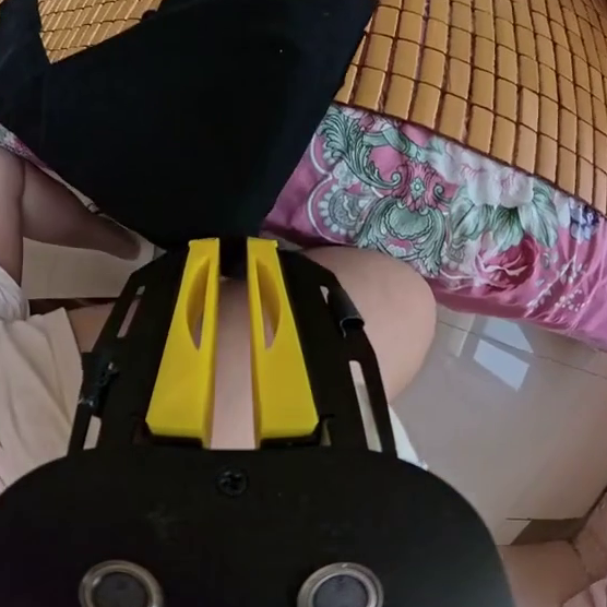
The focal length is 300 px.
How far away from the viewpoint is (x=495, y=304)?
0.766 feet

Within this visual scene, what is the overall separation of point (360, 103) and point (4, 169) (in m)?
0.464

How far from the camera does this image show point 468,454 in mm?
652

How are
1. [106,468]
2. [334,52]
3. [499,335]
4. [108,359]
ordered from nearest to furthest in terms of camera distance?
[106,468] → [108,359] → [334,52] → [499,335]

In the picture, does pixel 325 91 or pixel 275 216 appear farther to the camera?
pixel 275 216

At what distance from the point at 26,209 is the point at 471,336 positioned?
2.813ft

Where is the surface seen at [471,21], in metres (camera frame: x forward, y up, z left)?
(0.165, 0.214, -0.157)

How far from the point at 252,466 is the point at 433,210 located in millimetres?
194

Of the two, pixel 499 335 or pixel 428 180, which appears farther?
pixel 499 335

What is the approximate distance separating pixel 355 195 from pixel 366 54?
0.110 meters

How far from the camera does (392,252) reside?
8.64 inches

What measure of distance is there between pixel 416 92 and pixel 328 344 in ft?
0.647

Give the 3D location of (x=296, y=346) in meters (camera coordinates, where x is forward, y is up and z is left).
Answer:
(0.080, -0.011, 0.002)

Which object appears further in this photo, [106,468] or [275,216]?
[275,216]

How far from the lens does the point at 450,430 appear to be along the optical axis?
0.651 m

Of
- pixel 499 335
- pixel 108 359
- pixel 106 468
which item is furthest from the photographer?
pixel 499 335

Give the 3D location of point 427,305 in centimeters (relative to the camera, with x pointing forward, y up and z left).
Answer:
(22.2, -0.4, -9.2)

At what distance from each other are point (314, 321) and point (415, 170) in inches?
6.10

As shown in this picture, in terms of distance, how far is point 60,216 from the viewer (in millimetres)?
390

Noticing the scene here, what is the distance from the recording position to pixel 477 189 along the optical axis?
18.7cm

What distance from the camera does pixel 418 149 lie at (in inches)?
7.39

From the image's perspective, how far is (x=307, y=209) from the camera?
0.215 metres

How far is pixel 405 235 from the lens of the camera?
0.210 meters
